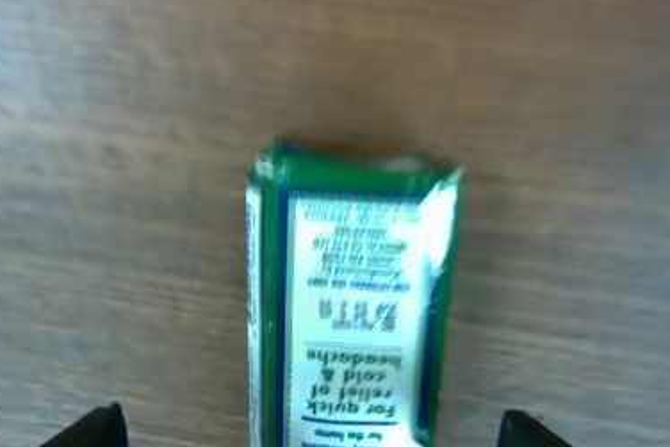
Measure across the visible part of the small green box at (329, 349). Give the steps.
Physical size ≈ 3.3 cm
Edge pixels: (249, 341), (441, 360)
Apparent size = √((441 − 249)² + (360 − 341)²) = 193 px
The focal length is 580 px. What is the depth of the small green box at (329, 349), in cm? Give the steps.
Distance from the camera = focal length × physical size ÷ apparent size = 580 × 3.3 ÷ 193 = 9.9 cm
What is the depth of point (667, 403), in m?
0.128
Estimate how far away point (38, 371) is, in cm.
13.1
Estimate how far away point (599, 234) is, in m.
0.120
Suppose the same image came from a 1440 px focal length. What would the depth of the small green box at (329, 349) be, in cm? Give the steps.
Distance from the camera = focal length × physical size ÷ apparent size = 1440 × 3.3 ÷ 193 = 24.6 cm
